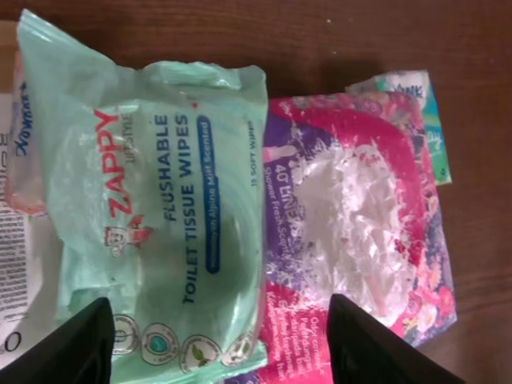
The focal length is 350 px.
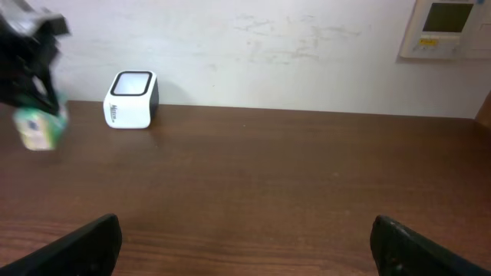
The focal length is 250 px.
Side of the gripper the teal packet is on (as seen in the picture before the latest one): left
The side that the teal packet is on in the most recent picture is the left.
